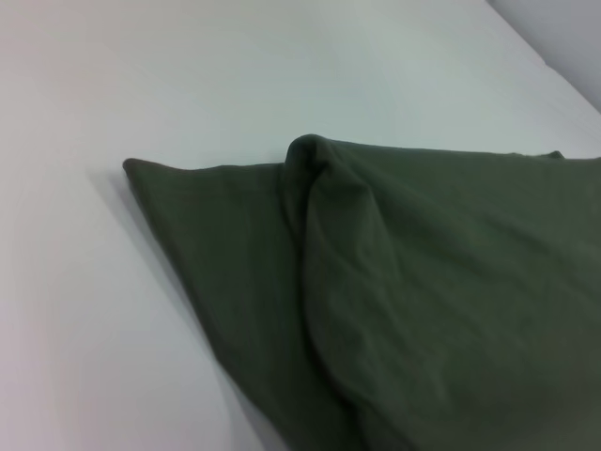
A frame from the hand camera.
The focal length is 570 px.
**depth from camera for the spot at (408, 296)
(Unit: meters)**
0.32 meters

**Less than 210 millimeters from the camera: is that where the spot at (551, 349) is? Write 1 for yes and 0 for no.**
0

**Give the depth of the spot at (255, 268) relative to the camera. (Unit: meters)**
0.28 meters

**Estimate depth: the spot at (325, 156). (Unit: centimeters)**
35 centimeters

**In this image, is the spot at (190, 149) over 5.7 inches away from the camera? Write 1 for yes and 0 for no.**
1

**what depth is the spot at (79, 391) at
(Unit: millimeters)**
198 millimeters

